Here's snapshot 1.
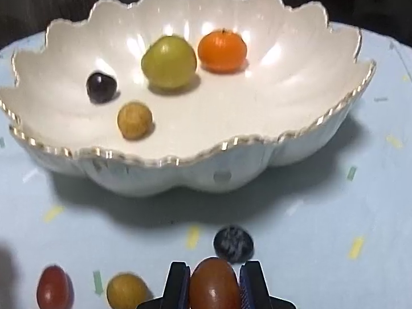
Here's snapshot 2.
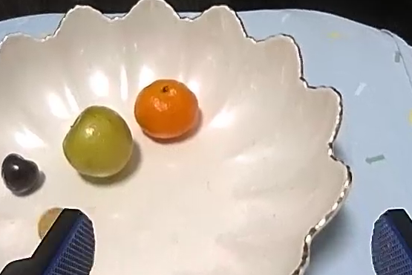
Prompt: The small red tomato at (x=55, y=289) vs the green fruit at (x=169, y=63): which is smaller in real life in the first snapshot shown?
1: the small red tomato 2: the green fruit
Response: 1: the small red tomato

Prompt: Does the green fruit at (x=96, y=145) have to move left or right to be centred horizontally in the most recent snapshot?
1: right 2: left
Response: 1: right

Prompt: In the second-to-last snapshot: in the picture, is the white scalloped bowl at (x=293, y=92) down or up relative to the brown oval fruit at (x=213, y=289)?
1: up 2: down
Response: 1: up

